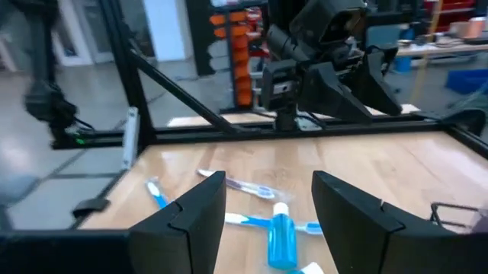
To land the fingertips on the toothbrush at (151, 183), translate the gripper 7.7 inches to the left, 7.7 inches down and 12.7 inches forward.
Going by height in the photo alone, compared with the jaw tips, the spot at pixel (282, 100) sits higher.
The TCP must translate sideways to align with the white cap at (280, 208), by 1.6 inches to the right.
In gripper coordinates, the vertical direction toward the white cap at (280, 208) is down.
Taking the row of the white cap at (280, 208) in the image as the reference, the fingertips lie above it.
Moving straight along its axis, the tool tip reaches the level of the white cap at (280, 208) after 8.2 inches.
